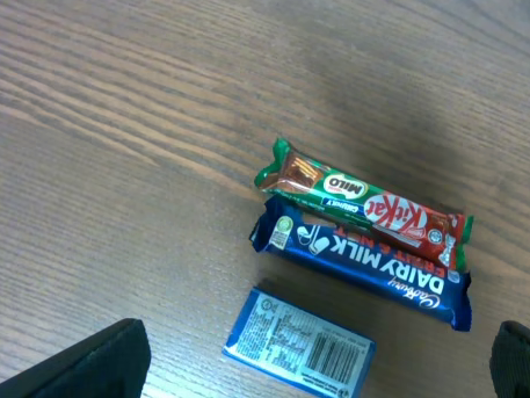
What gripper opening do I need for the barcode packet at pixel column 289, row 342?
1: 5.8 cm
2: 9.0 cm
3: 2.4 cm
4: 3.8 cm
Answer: 4
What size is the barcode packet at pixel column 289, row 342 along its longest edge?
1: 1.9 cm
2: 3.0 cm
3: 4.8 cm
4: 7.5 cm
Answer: 4
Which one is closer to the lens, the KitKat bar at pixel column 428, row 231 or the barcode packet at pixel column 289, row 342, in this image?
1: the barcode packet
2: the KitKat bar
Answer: 1
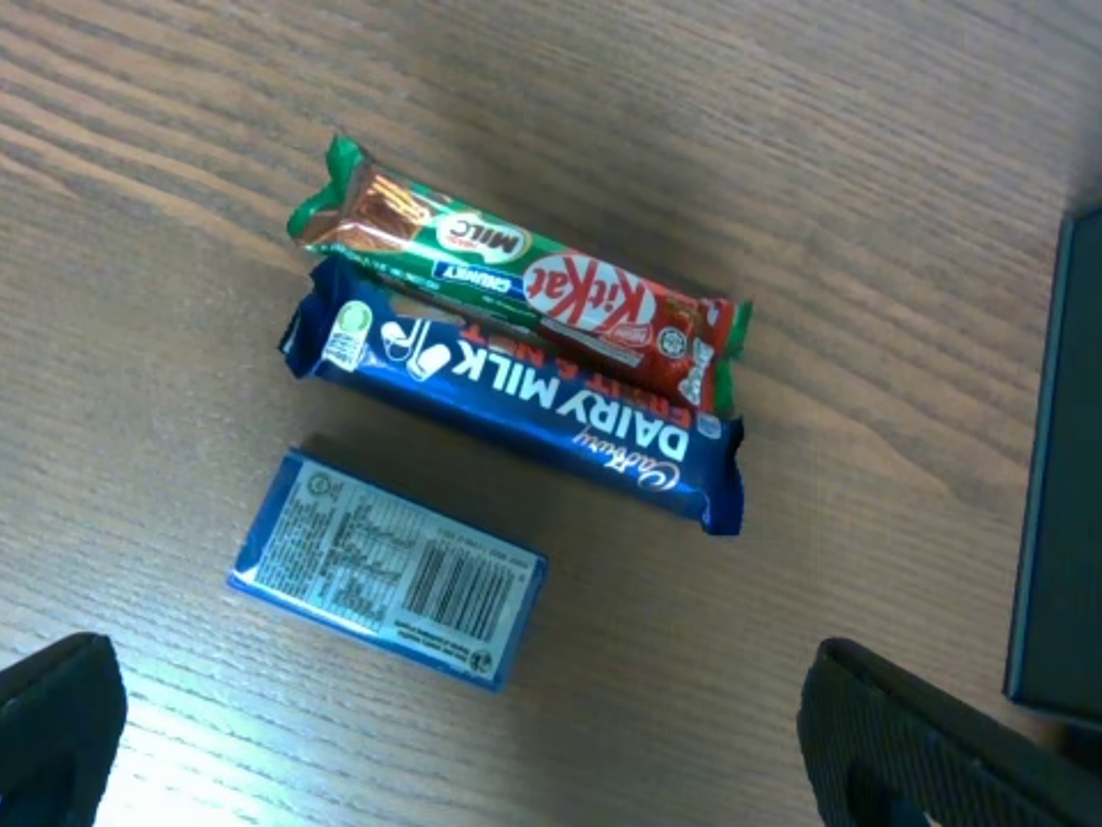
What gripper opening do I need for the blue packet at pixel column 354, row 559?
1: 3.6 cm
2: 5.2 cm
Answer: 1
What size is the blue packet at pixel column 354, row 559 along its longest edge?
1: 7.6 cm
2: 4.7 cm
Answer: 1
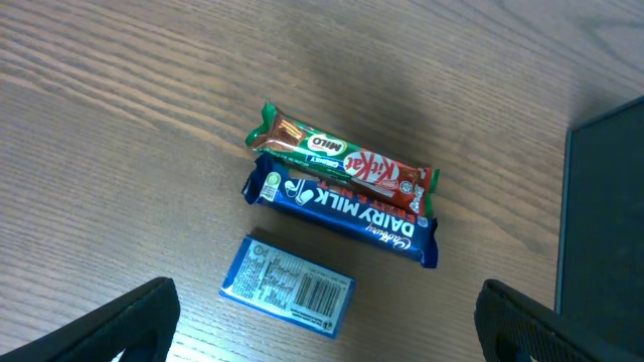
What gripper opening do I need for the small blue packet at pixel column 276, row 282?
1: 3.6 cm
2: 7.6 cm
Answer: 1
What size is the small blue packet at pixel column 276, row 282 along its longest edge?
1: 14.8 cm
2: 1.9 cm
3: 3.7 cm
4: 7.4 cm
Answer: 4
